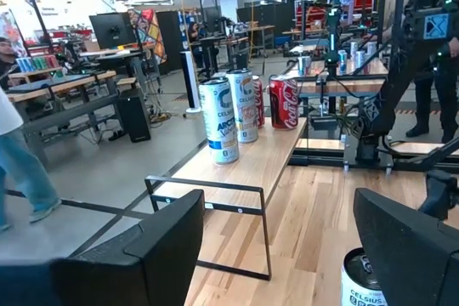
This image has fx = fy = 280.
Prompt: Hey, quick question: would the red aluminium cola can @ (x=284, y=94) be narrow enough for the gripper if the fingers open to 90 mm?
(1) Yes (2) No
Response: 1

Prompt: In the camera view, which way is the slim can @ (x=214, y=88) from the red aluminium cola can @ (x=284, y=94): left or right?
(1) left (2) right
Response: 1

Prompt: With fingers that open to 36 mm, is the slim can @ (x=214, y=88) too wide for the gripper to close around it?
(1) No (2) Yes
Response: 2

